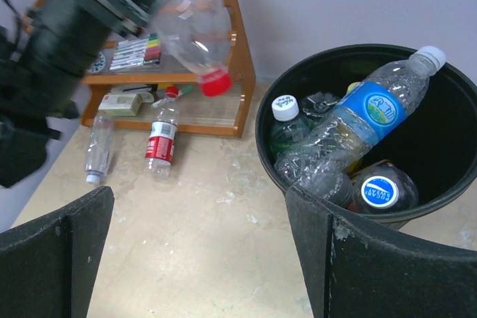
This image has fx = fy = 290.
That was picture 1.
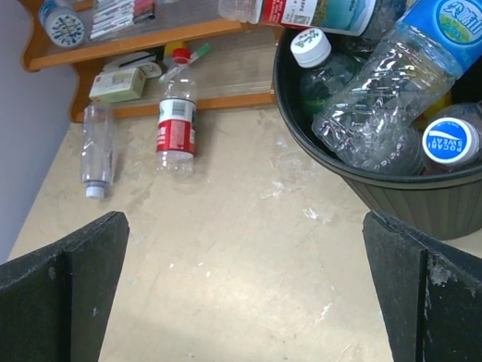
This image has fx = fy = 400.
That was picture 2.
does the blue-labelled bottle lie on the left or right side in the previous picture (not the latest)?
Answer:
right
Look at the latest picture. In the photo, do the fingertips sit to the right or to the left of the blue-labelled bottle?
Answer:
left
